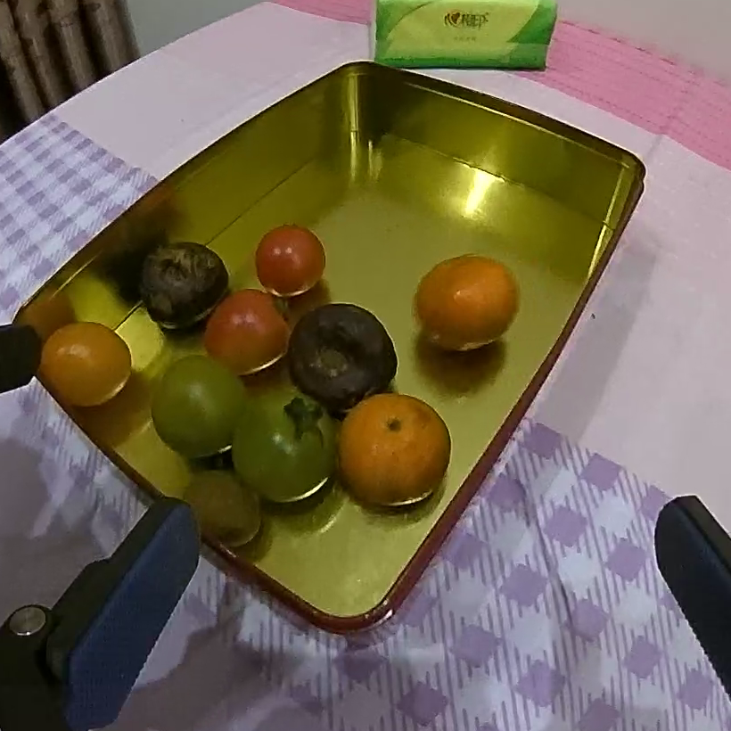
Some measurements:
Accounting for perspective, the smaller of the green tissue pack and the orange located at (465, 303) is the orange.
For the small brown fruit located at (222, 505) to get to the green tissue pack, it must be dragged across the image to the right.
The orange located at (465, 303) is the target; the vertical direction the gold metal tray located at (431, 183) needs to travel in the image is down.
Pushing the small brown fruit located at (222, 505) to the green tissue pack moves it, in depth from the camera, farther
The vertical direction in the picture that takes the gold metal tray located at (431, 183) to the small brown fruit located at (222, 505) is down.
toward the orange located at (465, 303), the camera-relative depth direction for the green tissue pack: closer
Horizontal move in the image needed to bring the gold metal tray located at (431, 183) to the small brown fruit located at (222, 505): left.
